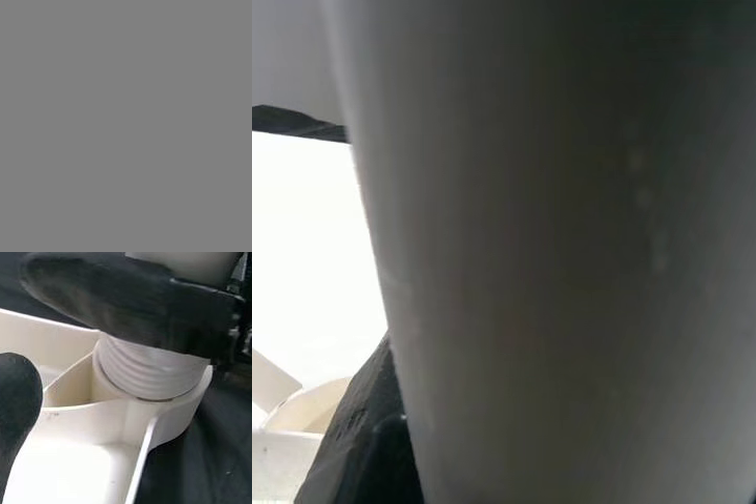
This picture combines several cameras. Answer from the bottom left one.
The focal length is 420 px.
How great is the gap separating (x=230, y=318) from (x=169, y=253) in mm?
25

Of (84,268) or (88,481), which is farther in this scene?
(88,481)

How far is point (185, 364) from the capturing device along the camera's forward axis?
0.489 ft

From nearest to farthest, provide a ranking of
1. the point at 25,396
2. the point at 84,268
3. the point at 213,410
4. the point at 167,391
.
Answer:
the point at 25,396 → the point at 84,268 → the point at 167,391 → the point at 213,410

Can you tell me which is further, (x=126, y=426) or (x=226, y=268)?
(x=126, y=426)

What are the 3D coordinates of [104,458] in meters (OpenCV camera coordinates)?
(-0.009, 0.033, 0.174)

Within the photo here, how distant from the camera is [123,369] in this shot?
0.514 ft

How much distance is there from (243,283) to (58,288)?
53 millimetres

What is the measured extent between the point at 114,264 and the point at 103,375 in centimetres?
6.2

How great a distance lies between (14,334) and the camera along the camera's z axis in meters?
0.191

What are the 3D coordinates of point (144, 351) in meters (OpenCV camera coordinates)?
(0.006, -0.009, 0.144)

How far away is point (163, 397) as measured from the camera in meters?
0.163

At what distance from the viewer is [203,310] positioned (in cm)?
11.0

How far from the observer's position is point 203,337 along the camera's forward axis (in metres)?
0.113

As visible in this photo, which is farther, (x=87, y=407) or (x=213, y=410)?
(x=213, y=410)

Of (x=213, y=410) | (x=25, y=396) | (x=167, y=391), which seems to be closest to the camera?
(x=25, y=396)

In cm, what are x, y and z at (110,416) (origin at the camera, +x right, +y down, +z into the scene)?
(-0.6, 1.5, 16.9)

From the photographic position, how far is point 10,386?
3.32 inches

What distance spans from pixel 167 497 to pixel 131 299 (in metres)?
0.100

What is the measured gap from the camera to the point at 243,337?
0.111 meters

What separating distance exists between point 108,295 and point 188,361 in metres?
0.047

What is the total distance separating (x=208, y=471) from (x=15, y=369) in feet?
0.412

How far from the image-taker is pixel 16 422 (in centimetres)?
8.6
